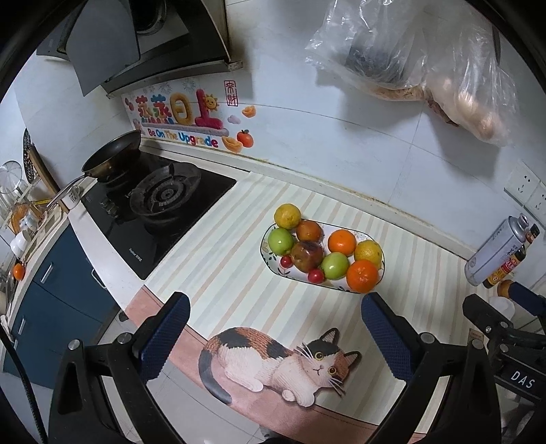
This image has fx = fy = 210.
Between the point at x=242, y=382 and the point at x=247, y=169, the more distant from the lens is the point at x=247, y=169.
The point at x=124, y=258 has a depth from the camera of 47.6 centimeters.
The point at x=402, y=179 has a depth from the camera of 42.3 centimeters.
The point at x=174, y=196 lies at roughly 57.8 centimeters from the camera.
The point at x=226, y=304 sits 40.7 centimeters from the camera.
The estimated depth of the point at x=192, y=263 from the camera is 46.8 centimeters.
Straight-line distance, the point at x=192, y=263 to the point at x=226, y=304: 13.5 centimeters.
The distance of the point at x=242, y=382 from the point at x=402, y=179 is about 55.3 centimeters.
